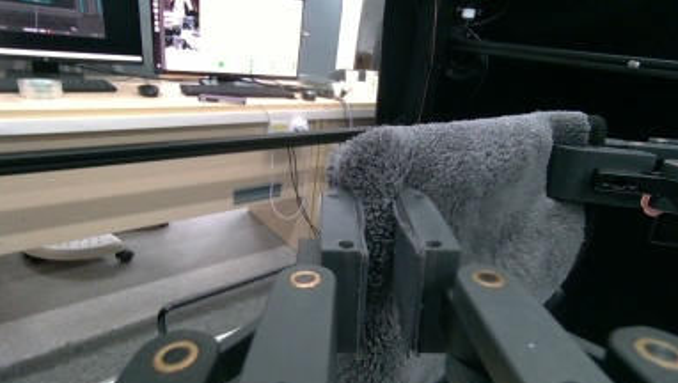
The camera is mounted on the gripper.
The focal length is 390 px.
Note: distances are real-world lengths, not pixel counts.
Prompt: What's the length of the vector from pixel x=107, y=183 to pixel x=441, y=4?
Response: Roughly 1226 mm

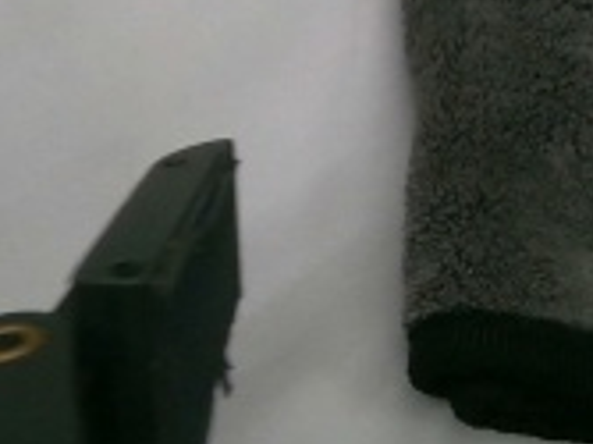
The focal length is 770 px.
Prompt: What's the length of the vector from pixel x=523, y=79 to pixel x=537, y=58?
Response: Roughly 6 mm

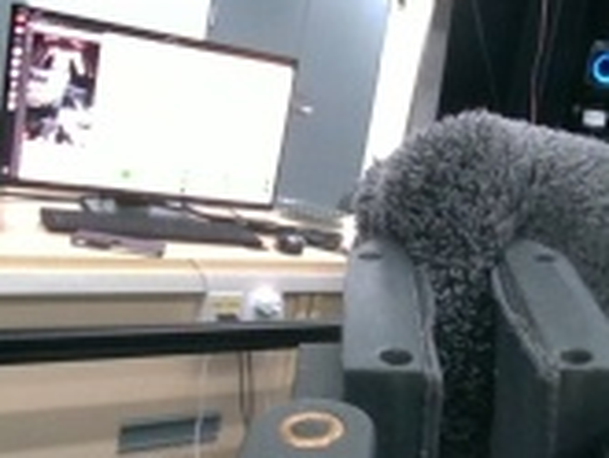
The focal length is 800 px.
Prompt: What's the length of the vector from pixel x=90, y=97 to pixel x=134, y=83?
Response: Roughly 97 mm

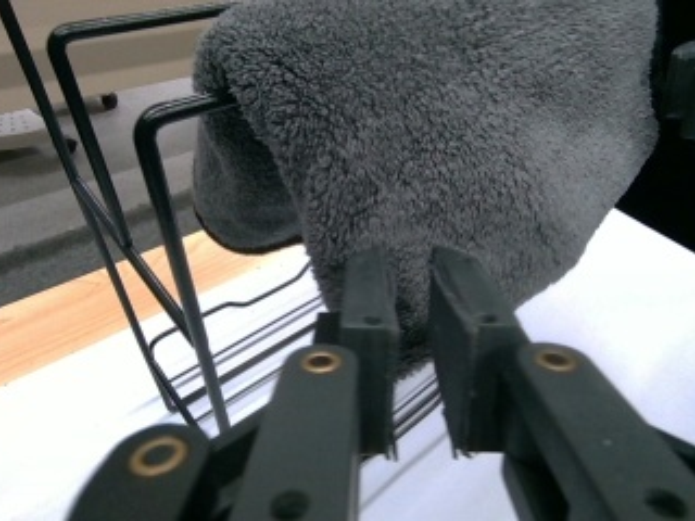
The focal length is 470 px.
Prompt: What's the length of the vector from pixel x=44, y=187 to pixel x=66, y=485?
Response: Roughly 1431 mm

